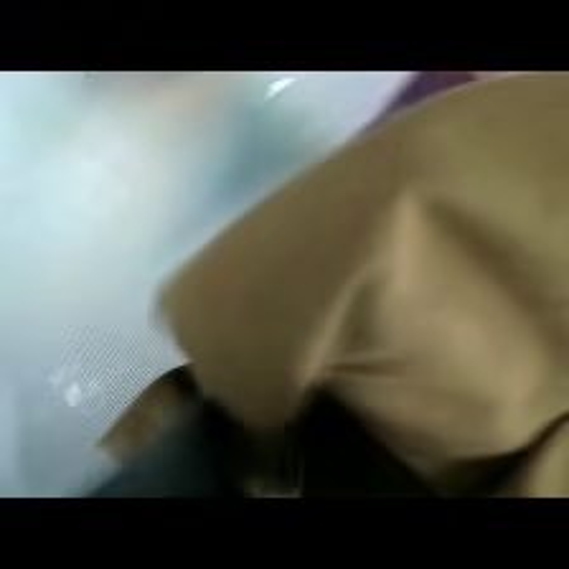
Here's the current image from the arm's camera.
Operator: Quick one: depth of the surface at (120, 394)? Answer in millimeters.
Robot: 185 millimeters
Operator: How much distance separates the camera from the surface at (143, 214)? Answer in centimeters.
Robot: 16.9 centimeters
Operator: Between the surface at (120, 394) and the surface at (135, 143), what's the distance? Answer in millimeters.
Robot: 75 millimeters
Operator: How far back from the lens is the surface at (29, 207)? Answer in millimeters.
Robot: 157 millimeters
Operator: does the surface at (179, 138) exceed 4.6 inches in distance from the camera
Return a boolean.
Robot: true
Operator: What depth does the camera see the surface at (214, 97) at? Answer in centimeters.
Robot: 16.5 centimeters
